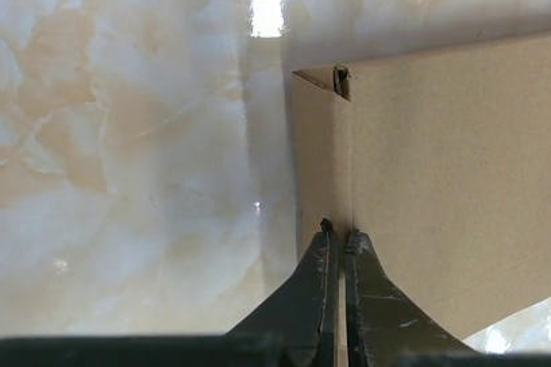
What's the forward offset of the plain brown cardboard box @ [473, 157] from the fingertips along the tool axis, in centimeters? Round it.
Around 3 cm
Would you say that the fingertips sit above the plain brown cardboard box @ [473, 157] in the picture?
No
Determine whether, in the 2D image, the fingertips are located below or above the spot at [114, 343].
Above
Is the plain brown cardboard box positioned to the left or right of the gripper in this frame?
Right
